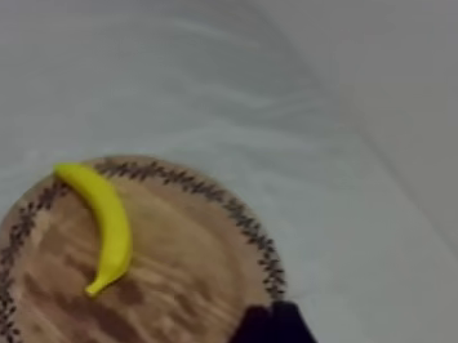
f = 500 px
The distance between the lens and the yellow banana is 465 mm.
